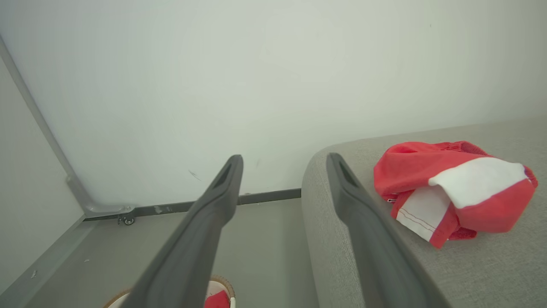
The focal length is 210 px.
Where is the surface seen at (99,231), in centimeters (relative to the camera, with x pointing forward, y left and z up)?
(90.6, 77.0, -26.6)

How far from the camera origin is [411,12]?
0.578 metres

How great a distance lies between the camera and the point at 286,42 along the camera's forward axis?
2.076 ft

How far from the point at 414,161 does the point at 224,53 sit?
62.1cm

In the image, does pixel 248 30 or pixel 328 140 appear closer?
pixel 248 30

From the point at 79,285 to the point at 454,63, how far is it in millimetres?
1413

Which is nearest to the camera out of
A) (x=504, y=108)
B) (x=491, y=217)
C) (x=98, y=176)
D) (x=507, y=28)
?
(x=491, y=217)

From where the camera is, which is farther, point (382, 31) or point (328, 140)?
point (328, 140)

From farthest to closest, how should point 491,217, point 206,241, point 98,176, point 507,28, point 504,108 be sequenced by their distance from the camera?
1. point 98,176
2. point 504,108
3. point 507,28
4. point 491,217
5. point 206,241

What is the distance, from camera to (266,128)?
2.553 ft

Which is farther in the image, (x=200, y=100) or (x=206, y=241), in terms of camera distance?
(x=200, y=100)

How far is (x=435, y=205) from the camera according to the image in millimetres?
235

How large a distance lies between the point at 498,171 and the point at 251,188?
788 mm

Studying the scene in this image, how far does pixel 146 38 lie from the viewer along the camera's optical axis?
24.97 inches

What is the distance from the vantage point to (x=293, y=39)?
0.629 meters

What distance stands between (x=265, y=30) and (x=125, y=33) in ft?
1.396

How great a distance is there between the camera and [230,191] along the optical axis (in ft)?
0.289

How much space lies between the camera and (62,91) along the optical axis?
0.715 metres

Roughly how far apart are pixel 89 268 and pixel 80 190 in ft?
1.117

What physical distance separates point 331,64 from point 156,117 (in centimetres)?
62.7

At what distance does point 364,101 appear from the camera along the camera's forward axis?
722mm

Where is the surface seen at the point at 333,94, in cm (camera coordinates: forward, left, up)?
(71.2, -19.2, 25.5)

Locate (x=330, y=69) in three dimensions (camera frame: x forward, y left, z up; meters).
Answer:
(0.670, -0.171, 0.320)
